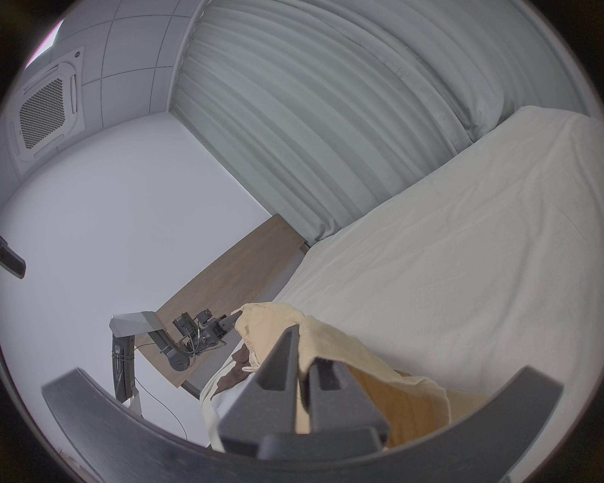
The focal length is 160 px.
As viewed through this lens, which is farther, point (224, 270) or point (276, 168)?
point (276, 168)

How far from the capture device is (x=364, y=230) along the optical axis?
2.985 ft

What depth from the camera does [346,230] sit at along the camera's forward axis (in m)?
1.158

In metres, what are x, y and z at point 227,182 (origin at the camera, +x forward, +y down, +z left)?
(1.480, -0.593, 0.729)

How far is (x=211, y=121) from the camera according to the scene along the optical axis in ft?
4.062

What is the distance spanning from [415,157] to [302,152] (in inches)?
30.15

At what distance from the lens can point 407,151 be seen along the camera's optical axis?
2.613 ft

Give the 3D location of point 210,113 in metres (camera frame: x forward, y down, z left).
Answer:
(1.196, -1.240, 0.880)

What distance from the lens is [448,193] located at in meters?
0.483

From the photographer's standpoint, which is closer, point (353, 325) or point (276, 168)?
point (353, 325)

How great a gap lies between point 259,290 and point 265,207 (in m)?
0.802

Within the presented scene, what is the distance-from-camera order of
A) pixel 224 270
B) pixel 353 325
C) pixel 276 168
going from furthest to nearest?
pixel 276 168
pixel 224 270
pixel 353 325

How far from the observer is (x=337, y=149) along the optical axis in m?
1.002

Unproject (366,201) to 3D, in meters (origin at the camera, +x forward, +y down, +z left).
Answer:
(1.114, -0.296, -0.470)

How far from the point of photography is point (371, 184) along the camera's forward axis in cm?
103.2

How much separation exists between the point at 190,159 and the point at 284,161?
3.308 feet

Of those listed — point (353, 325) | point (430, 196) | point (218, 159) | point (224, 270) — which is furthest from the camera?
point (218, 159)

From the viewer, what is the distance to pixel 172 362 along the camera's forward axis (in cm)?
32.7

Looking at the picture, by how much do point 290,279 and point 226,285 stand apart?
45.8 cm

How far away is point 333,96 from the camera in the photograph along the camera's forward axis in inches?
30.80

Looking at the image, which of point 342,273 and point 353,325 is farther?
point 342,273

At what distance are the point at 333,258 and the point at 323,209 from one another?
0.574 metres

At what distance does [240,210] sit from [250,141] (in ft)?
2.040
